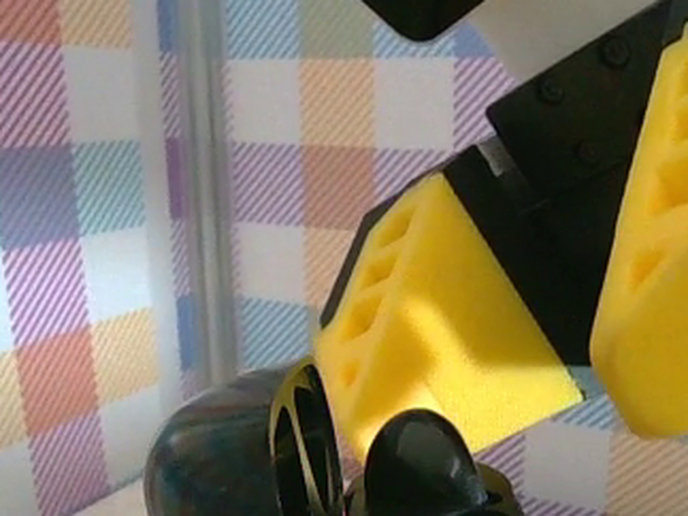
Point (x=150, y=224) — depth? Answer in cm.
It's roughly 93.1 centimeters from the lens.
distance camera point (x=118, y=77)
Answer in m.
Maybe 0.880 meters.
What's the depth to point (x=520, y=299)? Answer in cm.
The camera is 16.9 centimeters from point (x=520, y=299).
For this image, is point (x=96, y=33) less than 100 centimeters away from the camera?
yes
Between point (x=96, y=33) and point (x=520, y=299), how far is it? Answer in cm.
Estimated: 76.7 centimeters.
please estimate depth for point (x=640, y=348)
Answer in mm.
It's roughly 95 millimeters from the lens.
